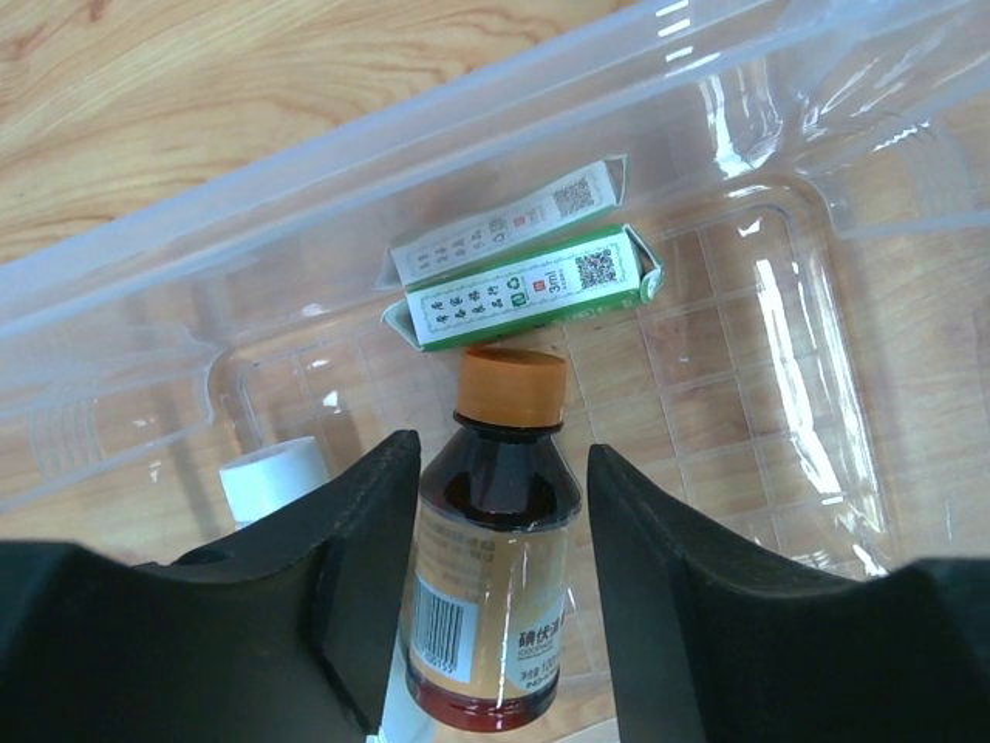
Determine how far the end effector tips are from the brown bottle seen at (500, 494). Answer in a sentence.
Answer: The gap between the jaw tips and the brown bottle seen at (500, 494) is about 1.0 cm.
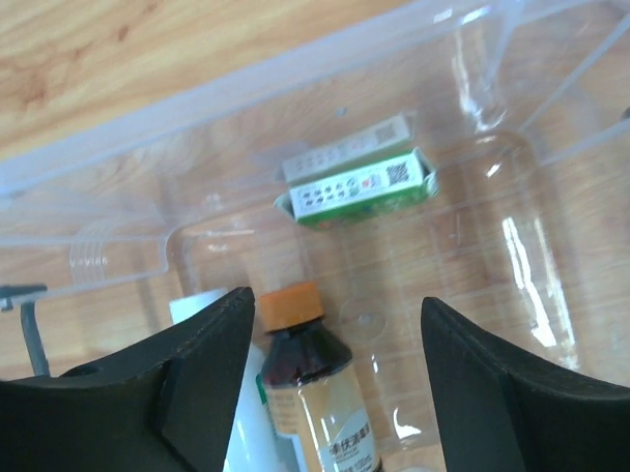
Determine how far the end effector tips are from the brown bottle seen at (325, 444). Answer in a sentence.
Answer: The gap between the jaw tips and the brown bottle seen at (325, 444) is about 6.7 cm.
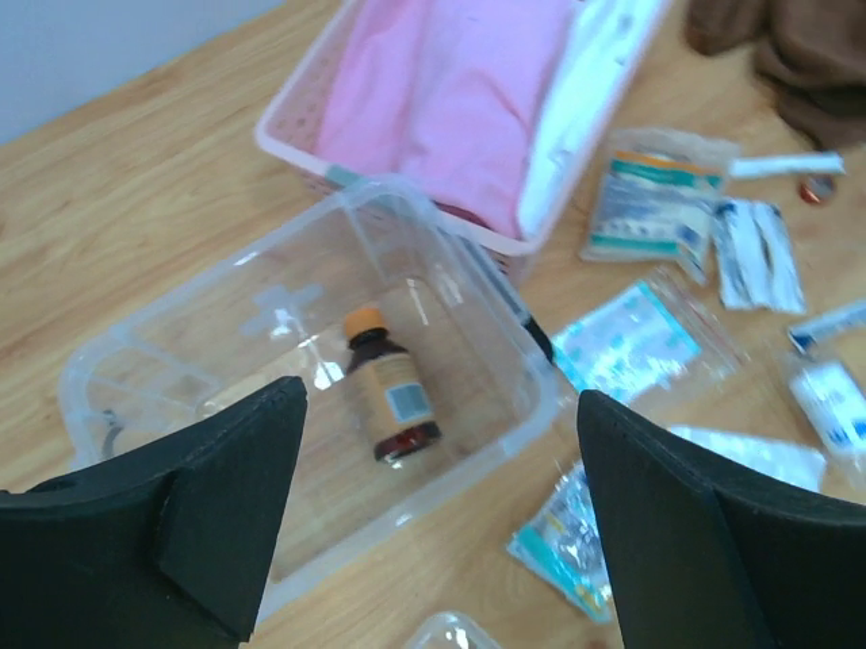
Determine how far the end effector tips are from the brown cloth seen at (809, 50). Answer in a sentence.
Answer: The gap between the jaw tips and the brown cloth seen at (809, 50) is about 44.0 cm.
